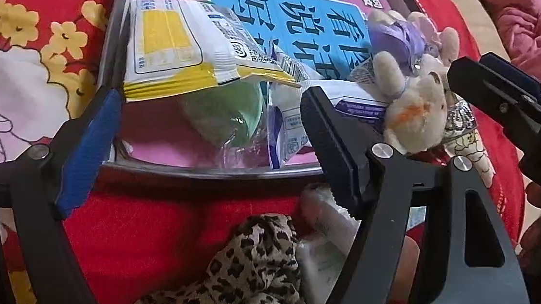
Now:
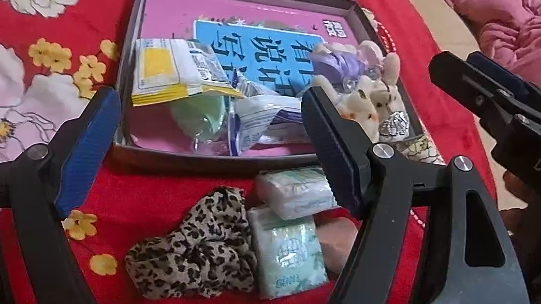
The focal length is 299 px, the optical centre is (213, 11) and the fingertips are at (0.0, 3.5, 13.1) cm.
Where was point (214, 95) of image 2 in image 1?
[253, 81]
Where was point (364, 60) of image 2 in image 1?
[421, 34]
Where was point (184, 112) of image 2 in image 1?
[205, 109]
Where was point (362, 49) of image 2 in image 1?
[416, 21]
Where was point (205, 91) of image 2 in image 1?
[244, 76]
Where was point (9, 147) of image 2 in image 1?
out of view
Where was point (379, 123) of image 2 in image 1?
[446, 114]
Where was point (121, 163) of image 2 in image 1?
[117, 189]
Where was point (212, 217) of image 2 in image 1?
[252, 265]
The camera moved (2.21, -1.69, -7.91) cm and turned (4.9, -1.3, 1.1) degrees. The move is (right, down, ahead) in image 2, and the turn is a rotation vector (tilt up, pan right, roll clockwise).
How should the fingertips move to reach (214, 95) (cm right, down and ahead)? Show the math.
Same point in image 1: (253, 81)
Lens distortion: small
Without the rotation = (253, 81) rotated by (-4.9, 1.3, -1.1) degrees = (263, 108)
Parallax in x = 263 - 214 = 49 px
Pixels from centre = 263 - 213 = 50 px
Depth = (focal length * move right - pixels from centre * move ahead) / parallax = (299 * 2.21 - 50 * (-7.91)) / 49 = (660.79 - (-395.5)) / 49 = 1056.29 / 49 = 21.6 cm
Right of the camera = (x - centre x) * depth / focal length = (214 - 213) * 21.6 / 299 = 0.1 cm
Down from the camera = (y - centre y) * depth / focal length = (95 - 11) * 21.6 / 299 = 6.1 cm
From the fingertips = (right, down, depth) - fingertips = (0.1, 6.1, 21.6) - (0.0, 3.5, 13.1) = (0.1, 2.6, 8.5) cm
Between the fingers? no
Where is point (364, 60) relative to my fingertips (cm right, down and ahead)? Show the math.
Same point in image 1: (421, 34)
Lens distortion: too large to triangulate
Depth by eye ≈ 27.9 cm
Right of the camera ≈ 15.7 cm
Down from the camera ≈ 5.0 cm
From the fingertips = (right, down, depth) - fingertips = (15.7, 5.0, 27.9) - (0.0, 3.5, 13.1) = (15.7, 1.5, 14.8) cm
Between the fingers? no
